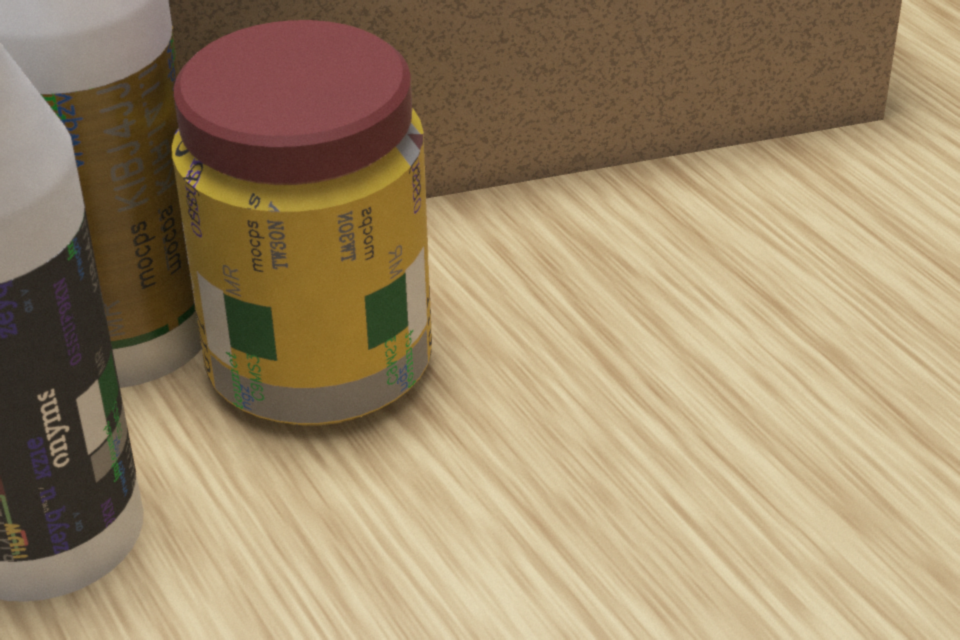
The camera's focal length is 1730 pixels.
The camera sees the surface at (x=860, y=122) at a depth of 616 mm.
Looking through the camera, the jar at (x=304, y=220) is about 444 mm away.
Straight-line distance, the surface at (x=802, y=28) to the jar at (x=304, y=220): 221 mm.
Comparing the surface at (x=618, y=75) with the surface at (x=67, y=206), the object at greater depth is the surface at (x=618, y=75).
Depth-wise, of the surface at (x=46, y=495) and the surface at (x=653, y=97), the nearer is the surface at (x=46, y=495).
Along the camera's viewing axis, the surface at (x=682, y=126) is 595 mm out.
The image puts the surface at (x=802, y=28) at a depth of 584 mm.
